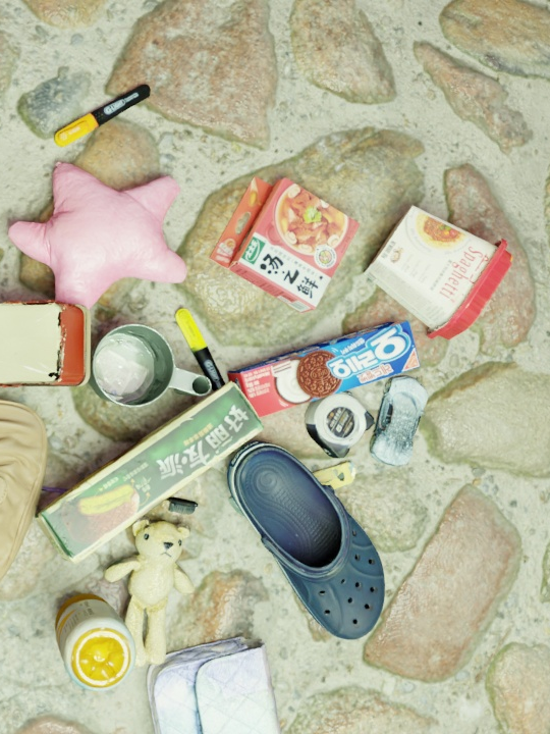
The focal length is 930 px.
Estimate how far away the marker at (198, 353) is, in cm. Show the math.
Edge pixels: (178, 308), (220, 388)
Real span parallel to the image plane ≈ 10.1 cm
Span in pixels = √((220 - 178)² + (388 - 308)²) = 90 px
Depth = focal length × real span / span in pixels = 930 × 10.1 / 90 = 104.4 cm
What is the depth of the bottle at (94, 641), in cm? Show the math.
Edge pixels: (92, 593), (92, 689)
Real span parallel to the image plane ≈ 9.5 cm
Span in pixels = 689 - 593 = 96 px
Depth = focal length × real span / span in pixels = 930 × 9.5 / 96 = 92.0 cm
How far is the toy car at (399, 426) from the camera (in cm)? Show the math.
Edge pixels: (410, 376), (386, 464)
Real span parallel to the image plane ≈ 10.4 cm
Span in pixels = √((410 - 386)² + (464 - 376)²) = 91 px
Depth = focal length × real span / span in pixels = 930 × 10.4 / 91 = 106.3 cm
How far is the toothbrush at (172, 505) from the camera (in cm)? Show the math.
Edge pixels: (41, 489), (196, 508)
Real span parallel to the image plane ≈ 17.1 cm
Span in pixels = √((196 - 41)² + (508 - 489)²) = 156 px
Depth = focal length × real span / span in pixels = 930 × 17.1 / 156 = 101.9 cm
